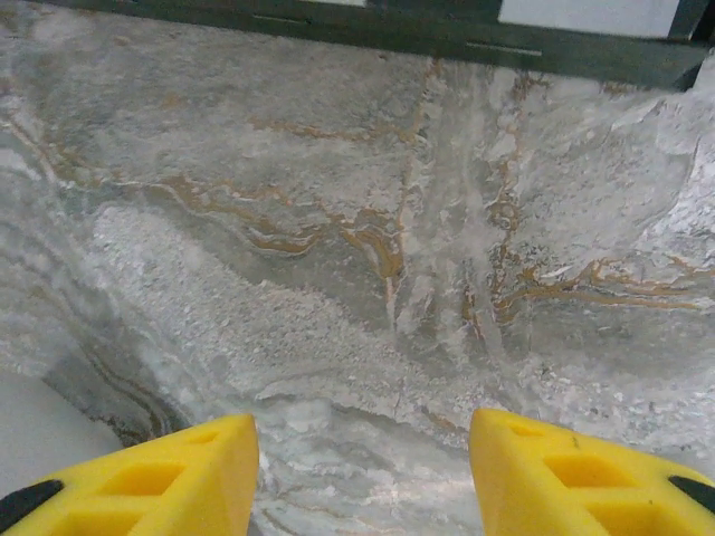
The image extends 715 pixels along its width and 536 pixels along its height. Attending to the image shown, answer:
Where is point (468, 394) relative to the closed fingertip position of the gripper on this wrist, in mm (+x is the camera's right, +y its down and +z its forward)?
(43, 16, 83)

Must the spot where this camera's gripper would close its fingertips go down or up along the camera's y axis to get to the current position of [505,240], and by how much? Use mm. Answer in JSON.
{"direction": "up", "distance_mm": 46}

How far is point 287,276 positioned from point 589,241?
0.400ft

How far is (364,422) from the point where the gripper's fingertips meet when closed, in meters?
0.10

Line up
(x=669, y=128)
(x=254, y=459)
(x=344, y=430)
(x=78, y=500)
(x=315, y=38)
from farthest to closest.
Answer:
(x=344, y=430) → (x=315, y=38) → (x=669, y=128) → (x=254, y=459) → (x=78, y=500)

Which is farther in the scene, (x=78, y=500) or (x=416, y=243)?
(x=416, y=243)

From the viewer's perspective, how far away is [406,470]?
19.0 centimetres

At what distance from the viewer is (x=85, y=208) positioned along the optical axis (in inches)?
9.01

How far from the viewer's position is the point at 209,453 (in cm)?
7.3

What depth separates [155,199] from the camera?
0.21 meters

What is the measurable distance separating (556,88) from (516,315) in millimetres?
83

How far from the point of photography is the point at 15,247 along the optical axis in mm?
250

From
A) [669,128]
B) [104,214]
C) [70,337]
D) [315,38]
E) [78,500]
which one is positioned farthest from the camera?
[70,337]

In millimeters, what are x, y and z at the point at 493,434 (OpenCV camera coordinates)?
(24, 30, 79)

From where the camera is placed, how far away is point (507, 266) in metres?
0.17

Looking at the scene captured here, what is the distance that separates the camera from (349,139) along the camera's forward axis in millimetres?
178

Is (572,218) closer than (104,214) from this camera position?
Yes

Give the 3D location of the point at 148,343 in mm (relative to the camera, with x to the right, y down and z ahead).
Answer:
(-111, 39, 228)

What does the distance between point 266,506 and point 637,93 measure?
23.8cm

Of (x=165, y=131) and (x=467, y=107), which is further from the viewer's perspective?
(x=165, y=131)

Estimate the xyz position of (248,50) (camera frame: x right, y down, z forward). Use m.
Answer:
(-0.047, -0.094, 0.186)

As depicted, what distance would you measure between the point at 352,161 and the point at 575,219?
0.287 ft

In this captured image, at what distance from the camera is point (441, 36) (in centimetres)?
13.7

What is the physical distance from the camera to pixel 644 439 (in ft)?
0.52

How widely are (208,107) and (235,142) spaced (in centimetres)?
2.1

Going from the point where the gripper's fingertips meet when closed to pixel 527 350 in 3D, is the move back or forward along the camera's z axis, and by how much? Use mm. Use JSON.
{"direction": "forward", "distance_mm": 73}

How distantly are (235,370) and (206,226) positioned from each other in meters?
0.07
